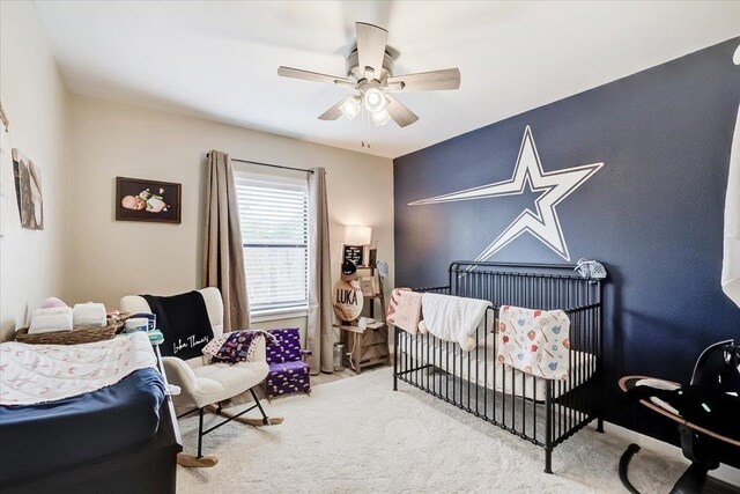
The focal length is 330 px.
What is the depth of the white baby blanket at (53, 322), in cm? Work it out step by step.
Endpoints: (30, 322), (72, 318)
Real size ~ 19.0 cm
Size in the image = sqrt((72 - 30)**2 + (322 - 318)**2) = 42 px
Depth = focal length * real size / size in the image = 330 * 19.0 / 42 = 149.3 cm
